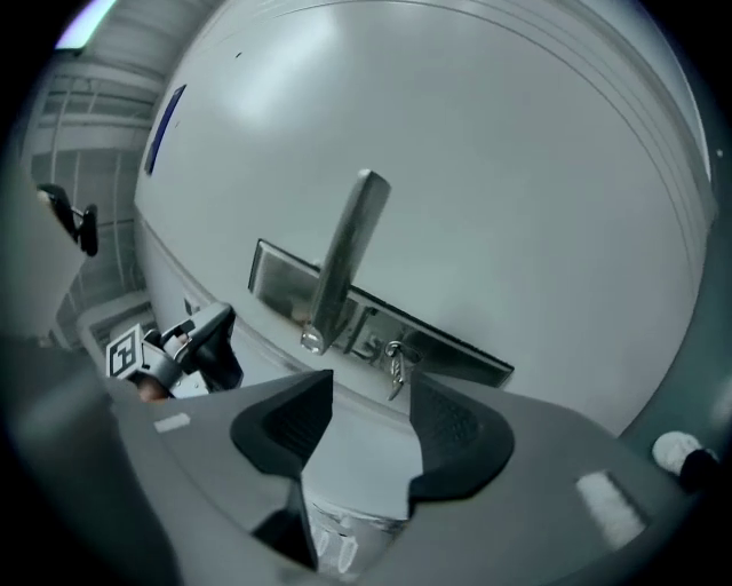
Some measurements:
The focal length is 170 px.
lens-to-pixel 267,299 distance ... 196 millimeters.
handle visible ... Yes.
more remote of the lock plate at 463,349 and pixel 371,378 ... Pixel 371,378.
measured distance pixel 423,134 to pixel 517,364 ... 252 millimeters.
